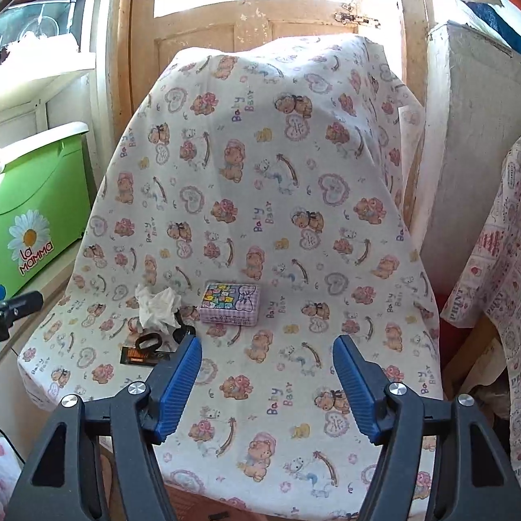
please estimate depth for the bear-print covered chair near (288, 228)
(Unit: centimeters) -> 29.2 cm.
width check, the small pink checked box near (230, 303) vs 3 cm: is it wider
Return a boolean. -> True
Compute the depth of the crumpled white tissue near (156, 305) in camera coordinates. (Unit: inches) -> 11.9 in.
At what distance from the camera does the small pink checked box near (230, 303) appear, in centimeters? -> 30.0 cm.
